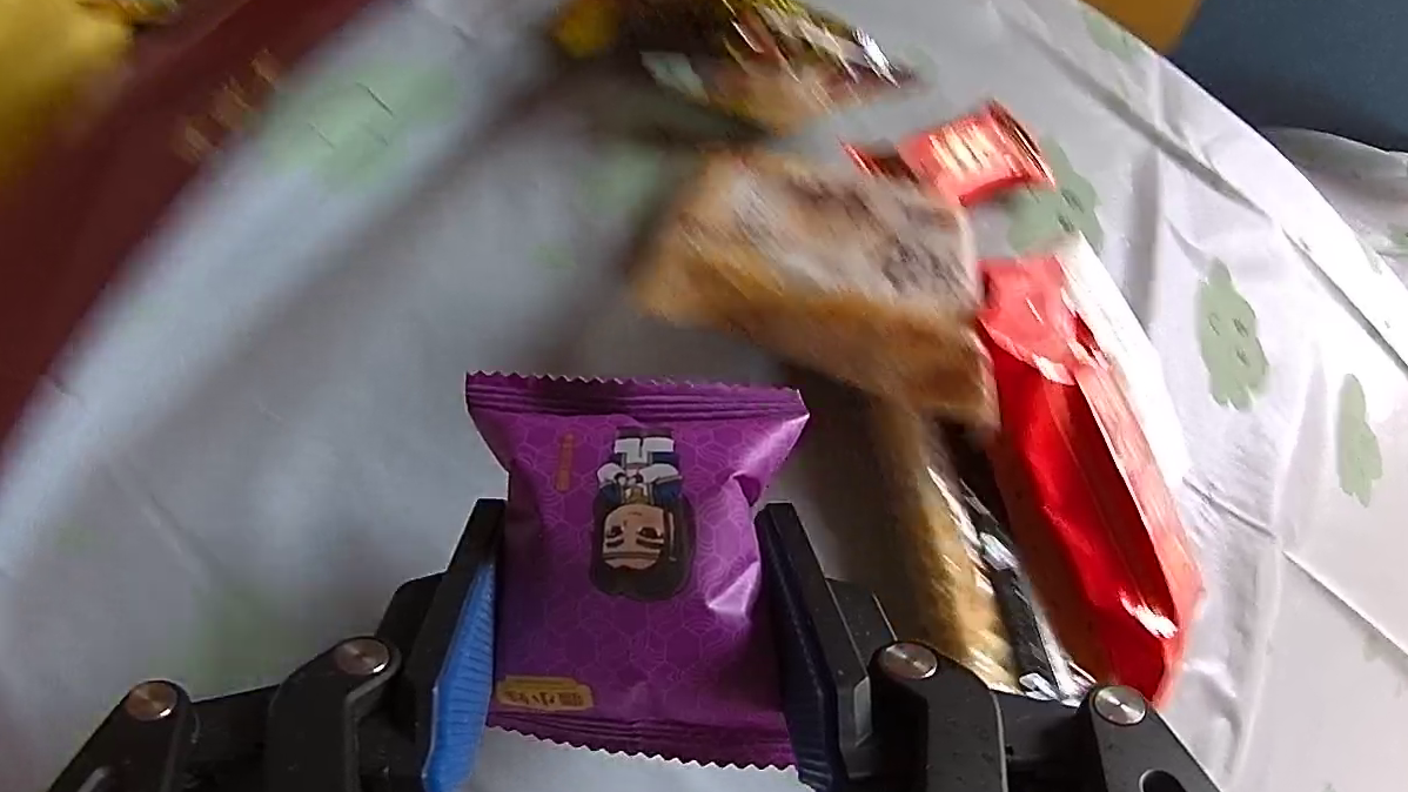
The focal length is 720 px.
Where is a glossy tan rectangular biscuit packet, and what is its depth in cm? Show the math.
Pixel: (849, 270)
Edge pixels: (674, 210), (973, 318)
Size in the image = sqrt((973 - 674)**2 + (318 - 210)**2) = 318 px
Physical size ~ 7.0 cm
Distance from the camera = focal length * physical size / size in the image = 720 * 7.0 / 318 = 15.8 cm
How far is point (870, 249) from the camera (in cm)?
15.4
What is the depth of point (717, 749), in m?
0.09
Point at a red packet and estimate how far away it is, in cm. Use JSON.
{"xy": [1097, 525], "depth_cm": 12.8}
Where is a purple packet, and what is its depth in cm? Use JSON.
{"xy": [634, 626], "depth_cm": 9.2}
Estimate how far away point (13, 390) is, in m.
0.13
